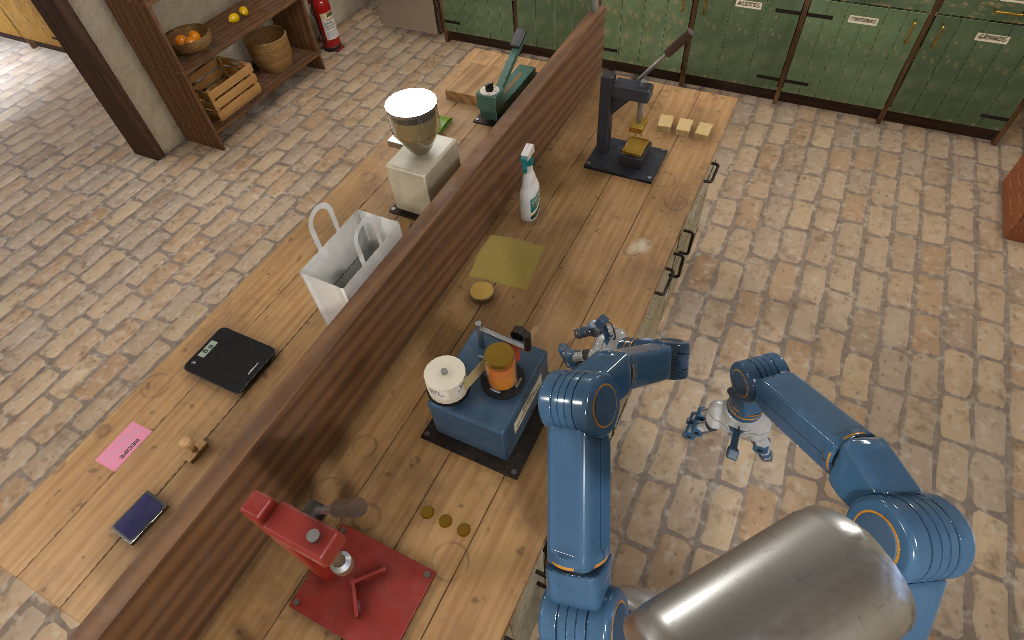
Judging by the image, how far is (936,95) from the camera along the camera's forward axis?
337.2cm

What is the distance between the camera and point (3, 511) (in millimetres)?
2392

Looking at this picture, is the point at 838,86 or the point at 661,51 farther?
the point at 661,51

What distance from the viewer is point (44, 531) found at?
1.42 m

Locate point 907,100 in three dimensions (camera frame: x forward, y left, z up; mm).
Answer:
(3458, -2367, 1314)

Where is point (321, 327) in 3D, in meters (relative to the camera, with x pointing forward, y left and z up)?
(1.760, 0.580, -0.023)

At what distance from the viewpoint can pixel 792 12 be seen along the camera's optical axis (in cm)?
338.4

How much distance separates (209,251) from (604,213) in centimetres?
241.5

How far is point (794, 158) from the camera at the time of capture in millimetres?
3486

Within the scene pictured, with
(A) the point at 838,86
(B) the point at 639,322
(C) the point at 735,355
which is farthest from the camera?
(A) the point at 838,86

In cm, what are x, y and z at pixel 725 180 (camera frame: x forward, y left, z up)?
(340.3, -125.7, 82.2)

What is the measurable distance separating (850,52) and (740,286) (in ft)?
5.64

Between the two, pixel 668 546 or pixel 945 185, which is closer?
pixel 668 546

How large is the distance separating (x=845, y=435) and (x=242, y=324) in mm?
1643

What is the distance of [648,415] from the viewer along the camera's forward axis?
2488 millimetres

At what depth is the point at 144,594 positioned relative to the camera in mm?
1067

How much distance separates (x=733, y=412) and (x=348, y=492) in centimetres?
93.9

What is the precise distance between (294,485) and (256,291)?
743 mm

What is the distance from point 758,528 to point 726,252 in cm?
145.1

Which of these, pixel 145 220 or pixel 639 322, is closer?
pixel 639 322

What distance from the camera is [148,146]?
12.355 ft

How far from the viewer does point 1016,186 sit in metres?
3.05

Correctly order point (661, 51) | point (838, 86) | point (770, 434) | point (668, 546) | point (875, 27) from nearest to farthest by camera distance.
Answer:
point (668, 546), point (770, 434), point (875, 27), point (838, 86), point (661, 51)
